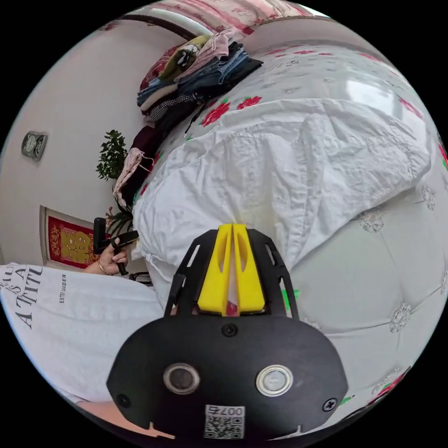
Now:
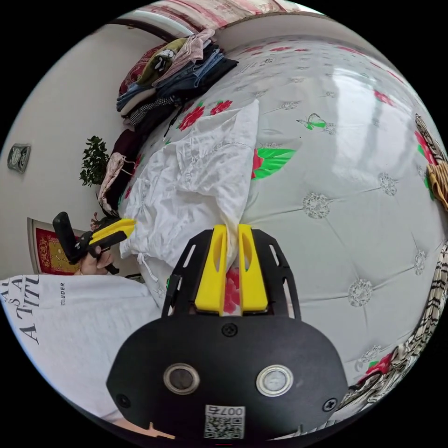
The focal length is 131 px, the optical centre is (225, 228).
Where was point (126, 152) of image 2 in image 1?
[145, 148]
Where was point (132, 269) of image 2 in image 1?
[141, 267]
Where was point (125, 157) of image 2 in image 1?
[144, 153]
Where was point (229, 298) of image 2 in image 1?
hidden
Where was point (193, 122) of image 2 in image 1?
[217, 117]
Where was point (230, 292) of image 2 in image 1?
hidden
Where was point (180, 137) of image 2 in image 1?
[203, 133]
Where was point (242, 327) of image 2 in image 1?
on the gripper
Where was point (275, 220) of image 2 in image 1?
[324, 229]
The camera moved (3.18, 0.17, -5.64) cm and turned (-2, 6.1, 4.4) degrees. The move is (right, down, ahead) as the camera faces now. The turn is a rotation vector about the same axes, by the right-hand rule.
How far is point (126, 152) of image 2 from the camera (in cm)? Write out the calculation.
Match in image 1: (145, 148)
Lens distortion: too large to triangulate
Depth ≈ 87.6 cm
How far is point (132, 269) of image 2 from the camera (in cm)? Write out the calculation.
Match in image 1: (141, 267)
Lens distortion: too large to triangulate
Depth ≈ 218.2 cm
